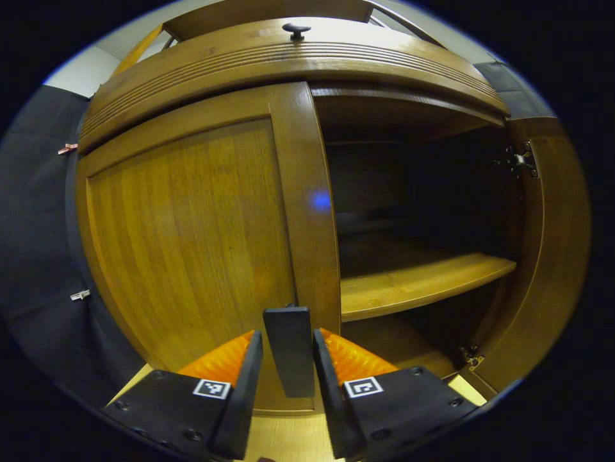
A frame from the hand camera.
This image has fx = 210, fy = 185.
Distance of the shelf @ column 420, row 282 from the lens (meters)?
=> Looks like 0.213 m.
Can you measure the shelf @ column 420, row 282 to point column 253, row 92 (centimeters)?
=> About 27.2 cm apart.
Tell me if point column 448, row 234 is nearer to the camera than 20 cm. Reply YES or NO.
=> NO
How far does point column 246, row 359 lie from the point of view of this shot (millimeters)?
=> The camera is 88 mm from point column 246, row 359.
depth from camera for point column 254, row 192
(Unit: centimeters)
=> Close to 12.9 cm.
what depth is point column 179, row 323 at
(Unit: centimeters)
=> 14.8 cm, roughly.
